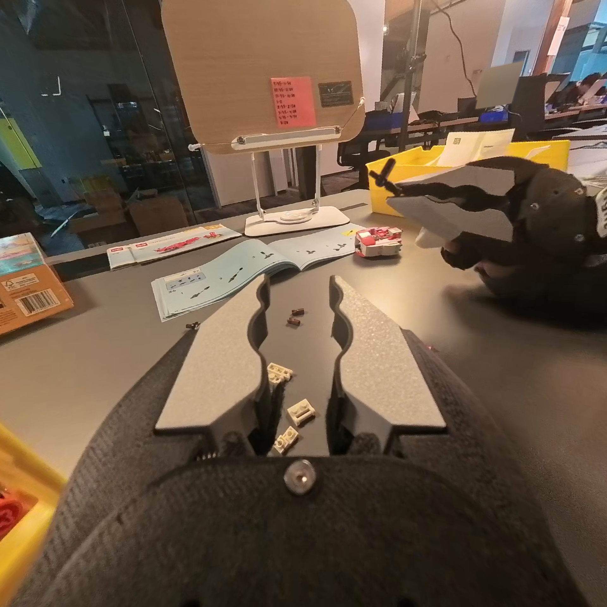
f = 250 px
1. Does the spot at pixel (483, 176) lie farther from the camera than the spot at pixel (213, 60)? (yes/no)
No
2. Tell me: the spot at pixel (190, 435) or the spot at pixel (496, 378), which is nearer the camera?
The nearer to the camera, of the spot at pixel (190, 435) and the spot at pixel (496, 378), is the spot at pixel (190, 435).
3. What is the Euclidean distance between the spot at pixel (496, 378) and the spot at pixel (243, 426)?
The distance of the spot at pixel (496, 378) from the spot at pixel (243, 426) is about 209 millimeters.
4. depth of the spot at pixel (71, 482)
The camera's distance to the spot at pixel (71, 482) comes out to 54 millimeters.
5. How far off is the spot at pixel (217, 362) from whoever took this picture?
The estimated depth of the spot at pixel (217, 362) from the camera is 80 millimeters.
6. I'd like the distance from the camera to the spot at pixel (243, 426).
From the viewpoint of this photo, the spot at pixel (243, 426) is 69 millimeters away.
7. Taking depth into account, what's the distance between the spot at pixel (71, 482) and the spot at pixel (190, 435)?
The estimated distance from the spot at pixel (190, 435) to the spot at pixel (71, 482) is 24 millimeters.
